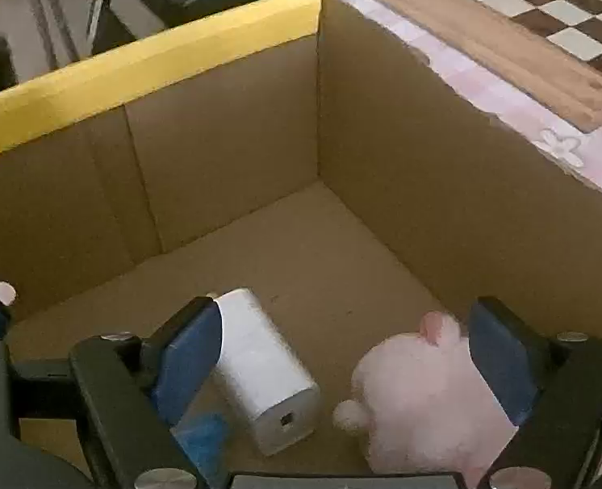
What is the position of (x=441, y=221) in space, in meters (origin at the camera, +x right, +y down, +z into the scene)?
(0.056, -0.009, 0.236)

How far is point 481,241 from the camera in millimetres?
217

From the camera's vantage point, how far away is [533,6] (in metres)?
0.368

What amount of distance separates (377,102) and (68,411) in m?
0.186

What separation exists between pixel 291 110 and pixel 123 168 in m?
0.083

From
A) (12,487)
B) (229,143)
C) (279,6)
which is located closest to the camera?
(12,487)

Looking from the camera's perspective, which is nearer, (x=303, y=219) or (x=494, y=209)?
(x=494, y=209)

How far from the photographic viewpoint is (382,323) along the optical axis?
0.266 metres

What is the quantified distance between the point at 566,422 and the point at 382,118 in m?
0.189

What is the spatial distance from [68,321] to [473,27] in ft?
1.035

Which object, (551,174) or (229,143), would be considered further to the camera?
(229,143)

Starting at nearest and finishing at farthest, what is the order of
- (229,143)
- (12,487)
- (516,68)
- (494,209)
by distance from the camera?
(12,487) < (494,209) < (229,143) < (516,68)

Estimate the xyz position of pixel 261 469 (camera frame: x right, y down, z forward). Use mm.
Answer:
(-16, 88, 223)

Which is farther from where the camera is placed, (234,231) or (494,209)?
(234,231)

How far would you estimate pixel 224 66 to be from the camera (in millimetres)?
239

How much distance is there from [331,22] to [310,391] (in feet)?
0.491

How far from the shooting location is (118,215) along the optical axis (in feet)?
0.861

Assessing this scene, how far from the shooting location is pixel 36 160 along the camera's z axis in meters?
0.218

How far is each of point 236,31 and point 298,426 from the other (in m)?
0.155

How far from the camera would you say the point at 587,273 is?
0.568ft

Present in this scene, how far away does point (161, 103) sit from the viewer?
0.768ft

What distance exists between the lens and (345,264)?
28.8 cm

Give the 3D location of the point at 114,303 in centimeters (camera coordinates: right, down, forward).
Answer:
(-8.8, 2.9, 27.8)
